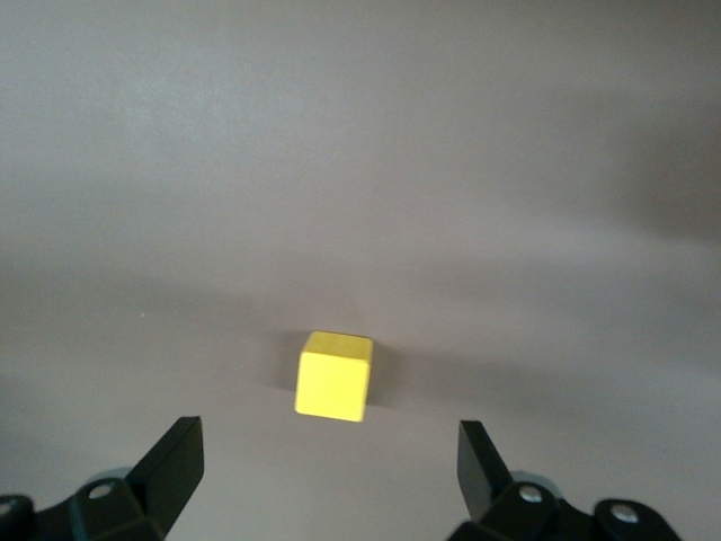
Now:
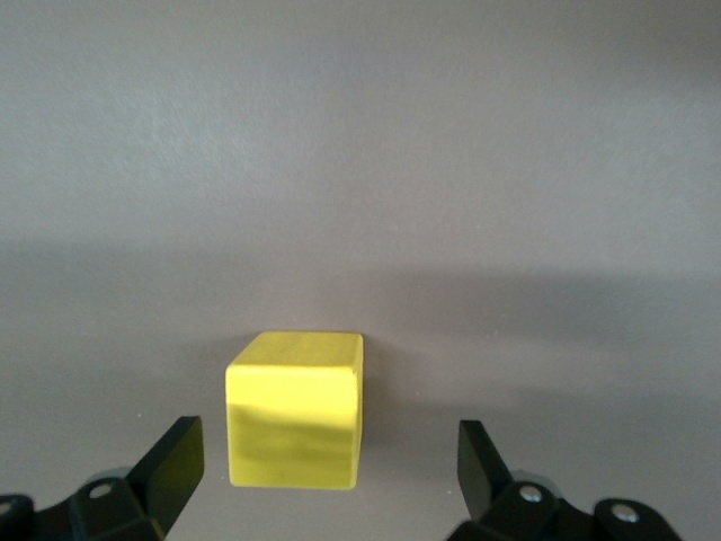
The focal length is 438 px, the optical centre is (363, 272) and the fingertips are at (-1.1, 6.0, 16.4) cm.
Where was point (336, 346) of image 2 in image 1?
[358, 345]
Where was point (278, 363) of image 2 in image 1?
[329, 353]
